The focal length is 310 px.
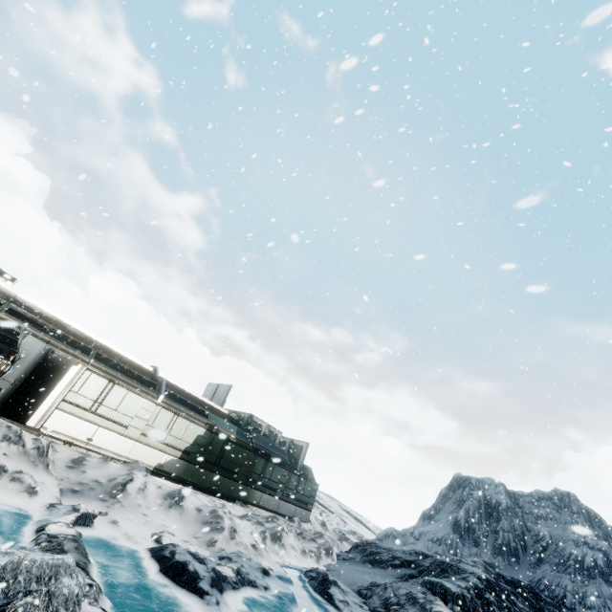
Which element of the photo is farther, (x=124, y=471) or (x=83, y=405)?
(x=83, y=405)

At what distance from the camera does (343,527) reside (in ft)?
110

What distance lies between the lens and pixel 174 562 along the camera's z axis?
275 inches

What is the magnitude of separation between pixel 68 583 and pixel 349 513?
188ft

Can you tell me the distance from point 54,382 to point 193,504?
7421mm

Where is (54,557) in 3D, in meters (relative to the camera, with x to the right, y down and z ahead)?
(-3.69, 3.71, 4.50)

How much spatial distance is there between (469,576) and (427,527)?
2318cm

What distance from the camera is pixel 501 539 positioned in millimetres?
27125

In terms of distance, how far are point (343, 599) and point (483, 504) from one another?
27961 mm

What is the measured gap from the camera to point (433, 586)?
1202 cm

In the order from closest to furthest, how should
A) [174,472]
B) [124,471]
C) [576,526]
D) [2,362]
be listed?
[124,471] < [174,472] < [2,362] < [576,526]

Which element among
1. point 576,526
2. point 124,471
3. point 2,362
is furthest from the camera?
point 576,526

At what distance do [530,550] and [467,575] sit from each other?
2104cm

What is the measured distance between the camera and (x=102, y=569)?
6.28 metres

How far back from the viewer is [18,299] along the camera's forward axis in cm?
1368

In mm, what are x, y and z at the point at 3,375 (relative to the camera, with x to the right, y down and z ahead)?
(-10810, 2476, 10930)

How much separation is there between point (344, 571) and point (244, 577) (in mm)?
9665

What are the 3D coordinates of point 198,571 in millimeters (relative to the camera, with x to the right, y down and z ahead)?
(-2424, 5979, 6895)

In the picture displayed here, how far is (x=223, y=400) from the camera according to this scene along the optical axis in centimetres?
2445

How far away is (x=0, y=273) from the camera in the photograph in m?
15.6

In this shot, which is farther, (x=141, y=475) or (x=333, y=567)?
(x=333, y=567)

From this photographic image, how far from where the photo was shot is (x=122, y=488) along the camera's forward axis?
997 centimetres

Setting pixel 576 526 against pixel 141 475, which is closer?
pixel 141 475
